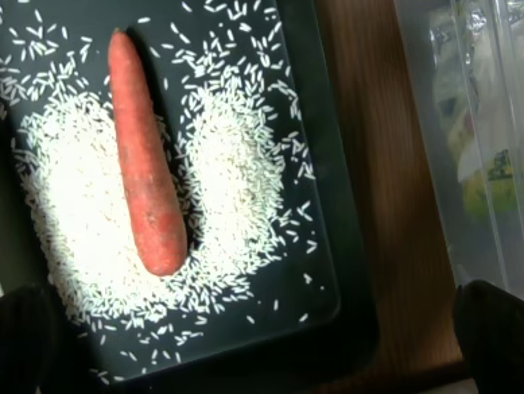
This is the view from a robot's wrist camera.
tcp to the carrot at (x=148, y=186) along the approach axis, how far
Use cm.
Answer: Looking down the gripper's axis, the fingertips are behind the carrot at (x=148, y=186) by 13 centimeters.
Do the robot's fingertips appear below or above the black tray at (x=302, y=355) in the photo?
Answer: In the photo, the robot's fingertips are above the black tray at (x=302, y=355).
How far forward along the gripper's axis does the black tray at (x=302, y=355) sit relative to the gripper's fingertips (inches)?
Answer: Moving straight along its axis, the tool tip reaches the level of the black tray at (x=302, y=355) after 5 inches.
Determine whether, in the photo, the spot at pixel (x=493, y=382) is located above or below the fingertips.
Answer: In the photo, the spot at pixel (x=493, y=382) is below the fingertips.
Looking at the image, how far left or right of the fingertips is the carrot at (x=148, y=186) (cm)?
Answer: The side-to-side move that centers the gripper on the carrot at (x=148, y=186) is 5 centimeters to the left.
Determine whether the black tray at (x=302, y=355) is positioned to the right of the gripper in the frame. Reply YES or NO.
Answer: YES
